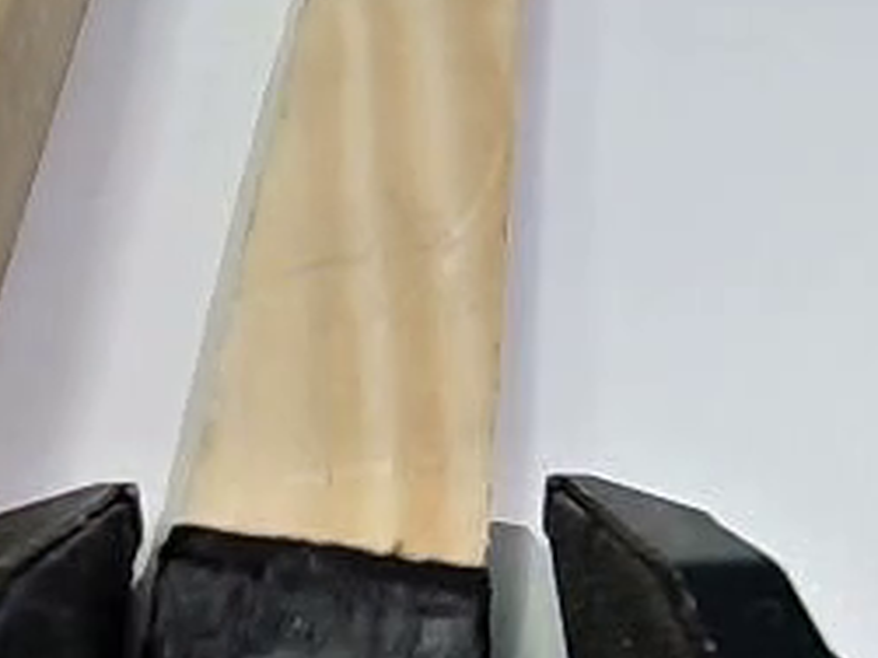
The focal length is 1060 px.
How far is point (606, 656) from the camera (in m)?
0.084
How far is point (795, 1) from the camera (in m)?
0.137
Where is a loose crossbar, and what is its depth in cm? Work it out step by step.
Position in the image: (362, 225)
Endpoints: (224, 261), (507, 279)
Size in the image = √((507 - 224)² + (279 - 261)²) = 284 px
Actual size ≈ 2.8 cm
Distance = focal length · actual size / size in the image = 1060 · 2.8 / 284 = 10.5 cm
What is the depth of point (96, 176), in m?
0.120
